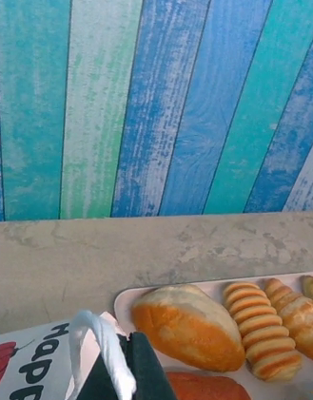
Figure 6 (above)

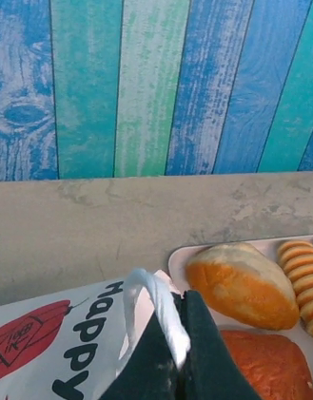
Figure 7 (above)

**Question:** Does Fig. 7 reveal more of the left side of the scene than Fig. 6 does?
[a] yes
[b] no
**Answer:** [a]

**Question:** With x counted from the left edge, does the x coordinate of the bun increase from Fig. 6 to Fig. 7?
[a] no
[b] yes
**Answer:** [b]

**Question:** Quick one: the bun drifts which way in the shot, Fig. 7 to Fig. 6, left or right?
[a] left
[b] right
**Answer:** [a]

